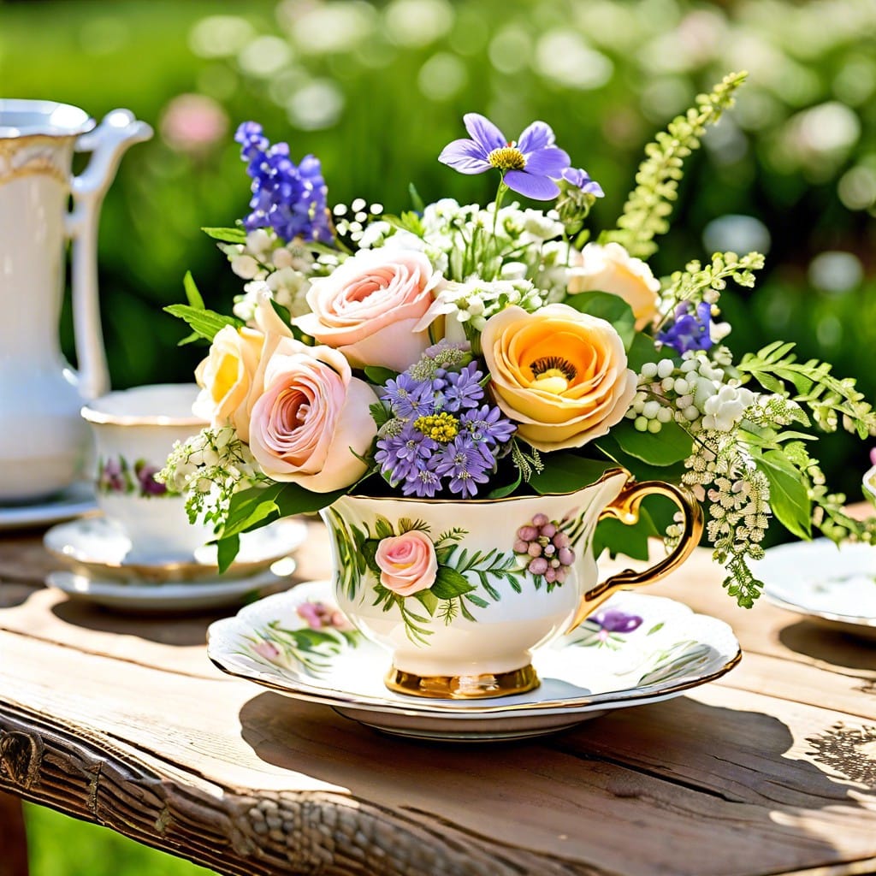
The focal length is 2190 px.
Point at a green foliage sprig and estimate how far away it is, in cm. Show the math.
Pixel: (668, 170)
Edge pixels: (623, 245), (730, 73)
Size in pixels = √((730 - 623)² + (245 - 73)²) = 203 px
Physical size ≈ 6.8 cm
Distance = focal length × physical size / size in pixels = 2190 × 6.8 / 203 = 73.4 cm
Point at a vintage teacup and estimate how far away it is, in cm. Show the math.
Pixel: (483, 579)
Edge pixels: (341, 608), (701, 526)
Size in pixels = √((701 - 341)² + (608 - 526)²) = 369 px
Physical size ≈ 10.9 cm
Distance = focal length × physical size / size in pixels = 2190 × 10.9 / 369 = 64.7 cm
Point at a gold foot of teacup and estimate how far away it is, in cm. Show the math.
Pixel: (463, 684)
Edge pixels: (387, 684), (540, 683)
Size in pixels = √((540 - 387)² + (684 - 683)²) = 153 px
Physical size ≈ 4.6 cm
Distance = focal length × physical size / size in pixels = 2190 × 4.6 / 153 = 65.8 cm
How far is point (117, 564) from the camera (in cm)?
79.2
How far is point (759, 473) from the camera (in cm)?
62.9
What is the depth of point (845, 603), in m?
0.765
